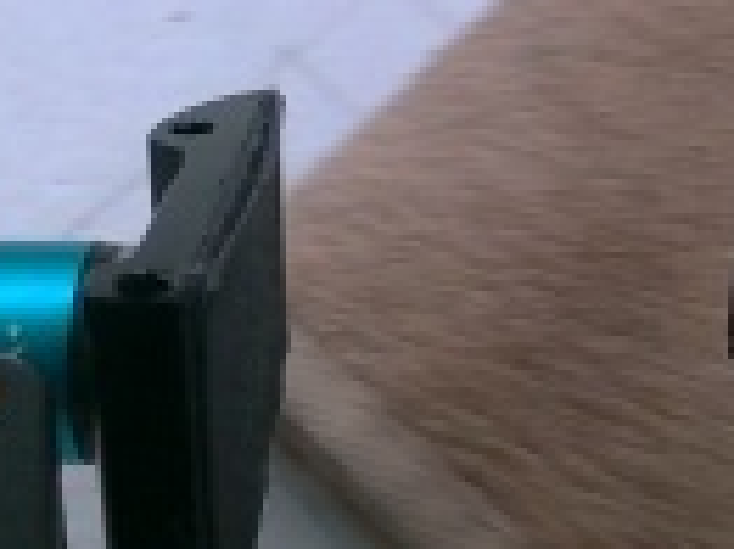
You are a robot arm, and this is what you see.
Q1. From where the camera sits, does the spot at pixel column 451, row 299 lie nearer than the spot at pixel column 64, row 260? Return a boolean.
A1. false

Q2. What's the camera's distance to the spot at pixel column 254, row 478?
A2. about 3.6in

Q3. For this image, is the spot at pixel column 697, row 271 less than 4in away from the camera? Return a boolean.
A3. false

Q4. Which one is deeper in the image, the spot at pixel column 652, row 344 or the spot at pixel column 238, row 310?
A4. the spot at pixel column 652, row 344

Q5. So how far is the spot at pixel column 238, row 310 from the spot at pixel column 254, row 478?
A5. about 0.5in

Q6. Using depth, how far is the spot at pixel column 535, row 226 from the spot at pixel column 697, row 271?
A6. about 0.8in

Q7. Can you tell how far the spot at pixel column 535, row 226 is from the camera?
A7. about 6.1in

